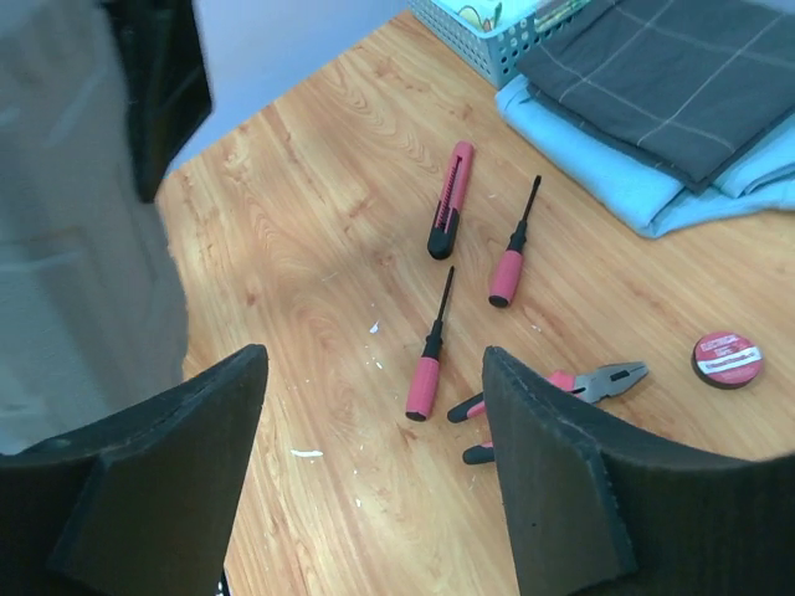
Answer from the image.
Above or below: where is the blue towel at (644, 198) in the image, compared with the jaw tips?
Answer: above
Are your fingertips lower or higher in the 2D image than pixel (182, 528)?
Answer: higher
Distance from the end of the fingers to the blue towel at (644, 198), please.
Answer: approx. 0.377 m
